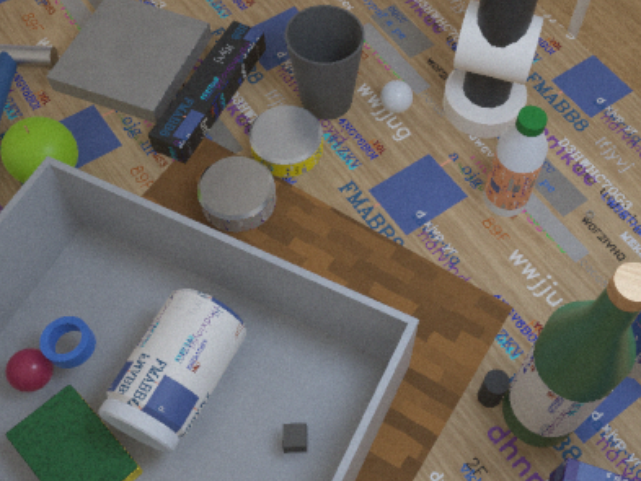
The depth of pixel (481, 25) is 0.823 m.
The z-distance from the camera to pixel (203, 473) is 0.758 m.
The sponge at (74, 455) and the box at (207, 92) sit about 0.434 m from each other.
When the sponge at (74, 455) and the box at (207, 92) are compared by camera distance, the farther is the box.
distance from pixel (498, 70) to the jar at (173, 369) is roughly 0.464 m
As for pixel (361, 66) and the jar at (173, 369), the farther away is pixel (361, 66).
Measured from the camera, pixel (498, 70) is 0.847 m away.
